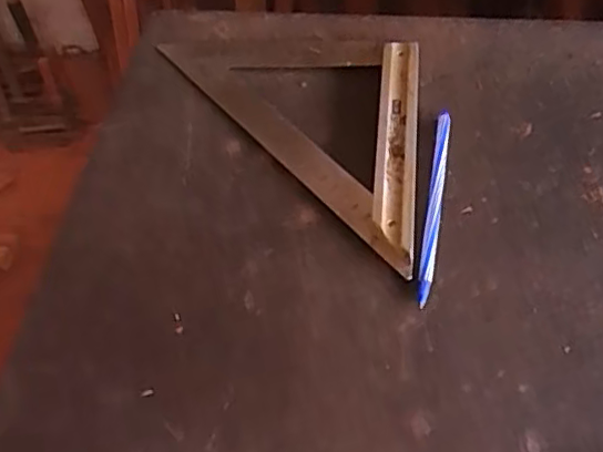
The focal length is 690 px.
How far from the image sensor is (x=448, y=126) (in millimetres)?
439

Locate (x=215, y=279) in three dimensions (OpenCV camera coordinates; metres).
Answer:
(-0.048, 0.030, 0.395)

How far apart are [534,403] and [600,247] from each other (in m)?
0.104

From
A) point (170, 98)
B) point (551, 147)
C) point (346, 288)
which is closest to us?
point (346, 288)

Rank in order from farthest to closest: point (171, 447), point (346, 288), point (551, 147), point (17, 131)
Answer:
1. point (17, 131)
2. point (551, 147)
3. point (346, 288)
4. point (171, 447)

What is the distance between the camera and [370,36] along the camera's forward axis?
1.627 ft

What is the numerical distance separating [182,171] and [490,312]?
0.209 m

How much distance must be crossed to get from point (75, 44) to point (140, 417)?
1.393 metres

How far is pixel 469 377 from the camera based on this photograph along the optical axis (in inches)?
13.76

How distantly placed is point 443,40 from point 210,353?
280mm

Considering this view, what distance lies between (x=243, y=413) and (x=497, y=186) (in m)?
0.201

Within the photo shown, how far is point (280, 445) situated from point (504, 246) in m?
0.167

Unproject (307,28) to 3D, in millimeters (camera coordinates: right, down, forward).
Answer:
(5, -145, 499)

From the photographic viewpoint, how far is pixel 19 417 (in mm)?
363

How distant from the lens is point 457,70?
0.472 meters

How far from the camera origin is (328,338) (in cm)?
36.7

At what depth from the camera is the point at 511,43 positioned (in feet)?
1.576

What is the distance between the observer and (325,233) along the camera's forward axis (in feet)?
1.333

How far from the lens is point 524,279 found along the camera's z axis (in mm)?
378

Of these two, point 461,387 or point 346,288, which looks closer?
point 461,387

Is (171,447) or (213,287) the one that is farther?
(213,287)

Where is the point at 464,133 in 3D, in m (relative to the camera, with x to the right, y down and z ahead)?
(0.107, -0.060, 0.440)
